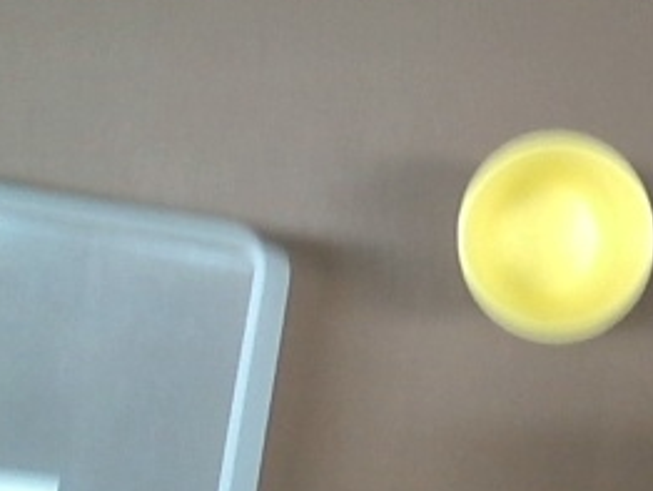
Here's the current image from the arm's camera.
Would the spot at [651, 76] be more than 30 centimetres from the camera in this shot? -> Yes.
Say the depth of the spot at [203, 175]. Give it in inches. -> About 19 inches.
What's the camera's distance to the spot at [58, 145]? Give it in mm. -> I'd say 484 millimetres.
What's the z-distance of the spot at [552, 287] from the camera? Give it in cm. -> That's 44 centimetres.
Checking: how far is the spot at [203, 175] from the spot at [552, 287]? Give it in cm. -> 17 centimetres or so.
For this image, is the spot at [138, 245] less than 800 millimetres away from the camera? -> Yes.
